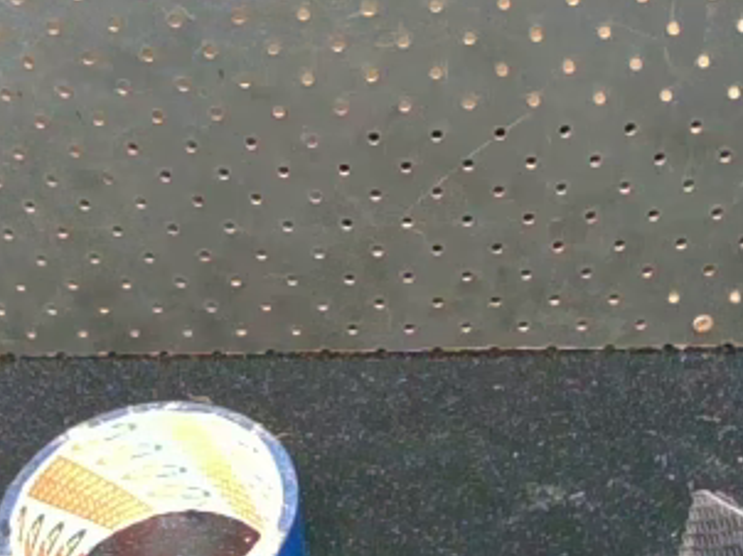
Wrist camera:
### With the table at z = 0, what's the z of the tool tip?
To bring its tips level with the table, the hand must descend 15.4 cm.

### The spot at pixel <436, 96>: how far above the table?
Relative to the table, the height of the spot at pixel <436, 96> is 12.0 cm.

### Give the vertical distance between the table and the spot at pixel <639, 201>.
The spot at pixel <639, 201> is 7.2 cm above the table.

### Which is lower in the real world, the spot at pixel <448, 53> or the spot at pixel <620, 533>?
The one that's lower is the spot at pixel <620, 533>.

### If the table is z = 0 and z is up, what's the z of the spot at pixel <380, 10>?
The spot at pixel <380, 10> is 15.4 cm above the table.

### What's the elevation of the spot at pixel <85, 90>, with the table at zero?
Measured up from the table, the spot at pixel <85, 90> is at 12.9 cm.

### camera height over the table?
The camera is 23.1 cm above the table.

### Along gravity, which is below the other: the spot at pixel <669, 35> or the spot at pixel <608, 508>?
Of the spot at pixel <669, 35> and the spot at pixel <608, 508>, the spot at pixel <608, 508> is lower.

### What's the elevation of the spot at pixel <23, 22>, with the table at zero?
Relative to the table, the height of the spot at pixel <23, 22> is 15.7 cm.

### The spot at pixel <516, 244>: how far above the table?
Relative to the table, the height of the spot at pixel <516, 244> is 5.4 cm.

